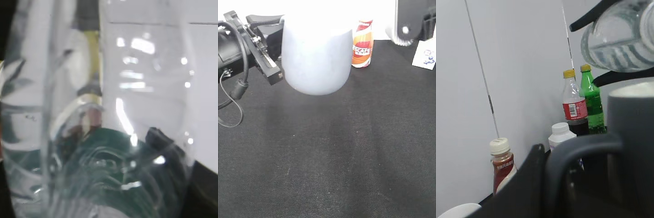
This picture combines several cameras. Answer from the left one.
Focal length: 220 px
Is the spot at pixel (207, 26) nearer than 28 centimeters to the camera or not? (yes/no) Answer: No
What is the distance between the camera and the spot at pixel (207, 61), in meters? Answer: Estimated at 0.413 meters.
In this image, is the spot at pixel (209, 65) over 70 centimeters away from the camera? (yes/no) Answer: No
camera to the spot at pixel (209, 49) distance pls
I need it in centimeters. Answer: About 41.0 centimeters from the camera.
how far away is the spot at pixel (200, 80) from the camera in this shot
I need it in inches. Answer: Roughly 16.6 inches.
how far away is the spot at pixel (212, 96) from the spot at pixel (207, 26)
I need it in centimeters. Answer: It's about 12.7 centimeters.
